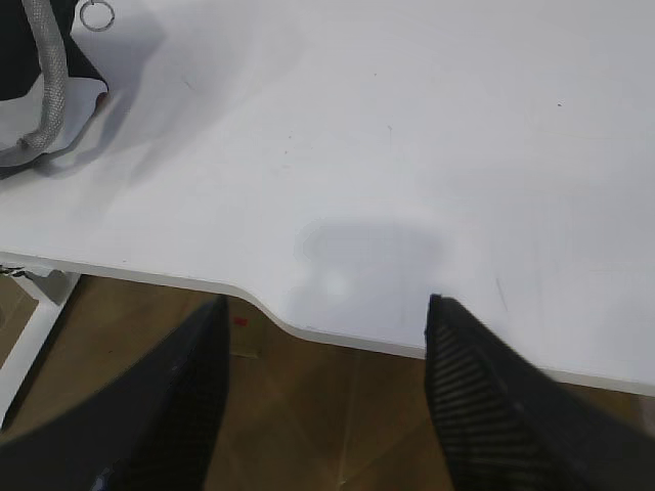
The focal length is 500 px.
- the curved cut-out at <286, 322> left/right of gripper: left
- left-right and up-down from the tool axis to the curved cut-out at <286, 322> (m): left 0.023, down 0.127
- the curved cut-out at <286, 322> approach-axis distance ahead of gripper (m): 0.184
